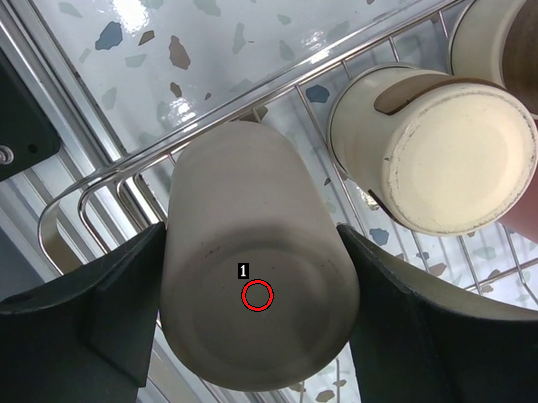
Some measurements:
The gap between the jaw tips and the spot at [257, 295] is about 4.7 cm.
